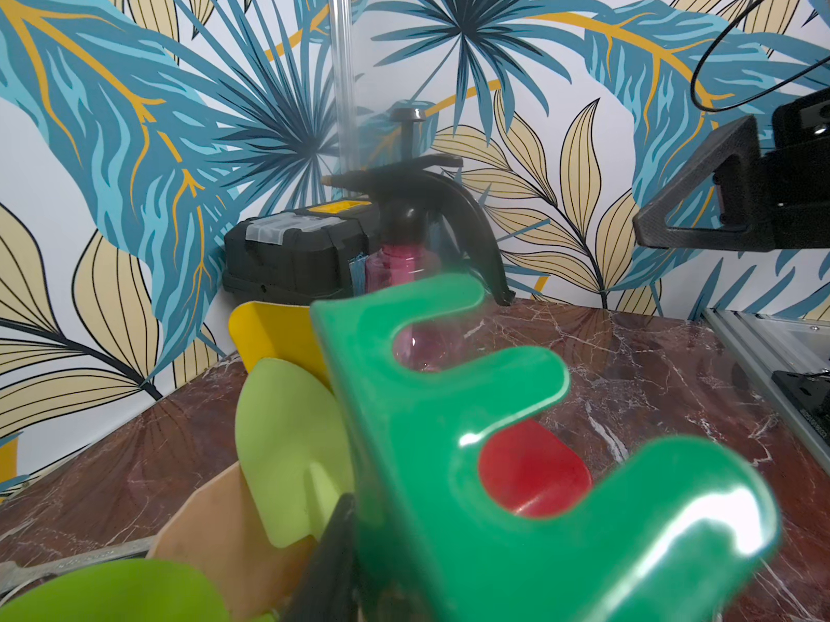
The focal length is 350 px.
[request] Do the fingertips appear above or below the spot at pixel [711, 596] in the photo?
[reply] The fingertips appear above the spot at pixel [711, 596] in the photo.
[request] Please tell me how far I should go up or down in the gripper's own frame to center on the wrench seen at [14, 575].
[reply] Go 0.197 m down.
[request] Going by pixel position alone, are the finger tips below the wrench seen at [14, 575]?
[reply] No.
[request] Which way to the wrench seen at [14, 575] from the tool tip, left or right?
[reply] I'm going with left.
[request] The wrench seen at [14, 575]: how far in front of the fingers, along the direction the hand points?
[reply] Estimated 0.086 m.
